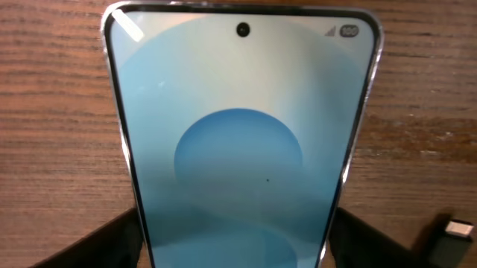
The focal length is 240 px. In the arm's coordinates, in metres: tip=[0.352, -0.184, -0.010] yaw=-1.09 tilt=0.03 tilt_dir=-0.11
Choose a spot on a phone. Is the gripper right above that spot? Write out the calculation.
Phone: at (242, 78)
Spot straight below the gripper: (236, 220)
Error right in the picture ≈ 0.002 m
Error up in the picture ≈ 0.058 m
Picture right, in the arm's axes = (cos(yaw), sin(yaw)) = (cos(-1.09), sin(-1.09)) = (0.462, -0.887)
Picture up, in the arm's axes = (-sin(yaw), cos(yaw)) = (0.887, 0.462)
Move = error right · picture right + error up · picture up = 0.002 · (0.462, -0.887) + 0.058 · (0.887, 0.462) = (0.052, 0.025) m
Target = tip + move = (0.352, -0.184) + (0.052, 0.025) = (0.404, -0.159) m
Distance to move = √(0.052² + 0.025²) = 0.058 m
Lined up (within 0.02 m)? 0.058 ≥ 0.02, so no
